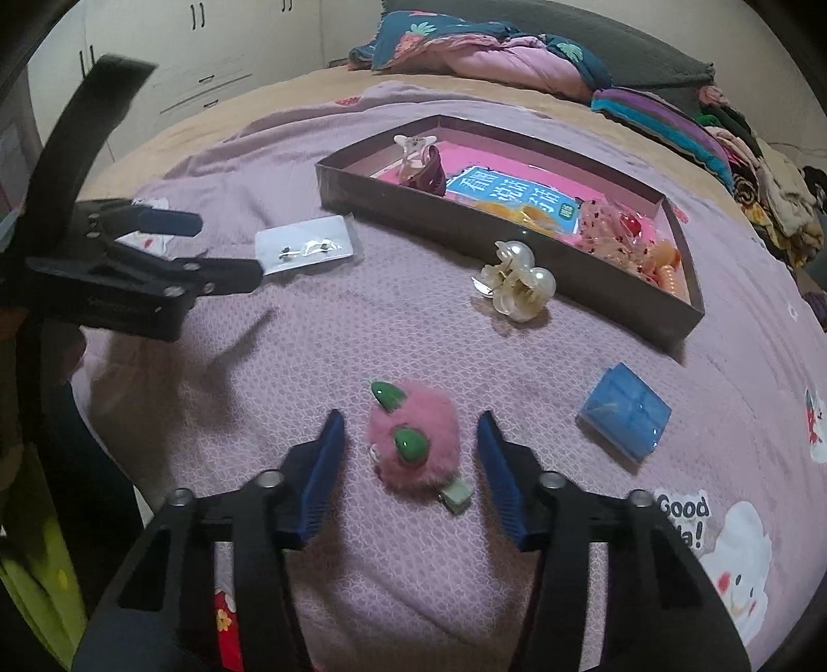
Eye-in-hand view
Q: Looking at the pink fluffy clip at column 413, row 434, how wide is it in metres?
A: 0.033 m
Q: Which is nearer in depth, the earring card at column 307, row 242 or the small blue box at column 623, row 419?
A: The small blue box
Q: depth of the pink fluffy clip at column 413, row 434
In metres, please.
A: 0.102 m
